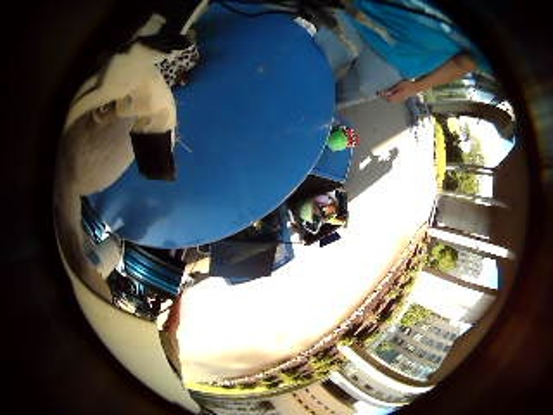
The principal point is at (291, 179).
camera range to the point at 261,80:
0.29 metres
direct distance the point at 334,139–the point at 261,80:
0.54 metres
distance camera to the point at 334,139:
0.71 metres
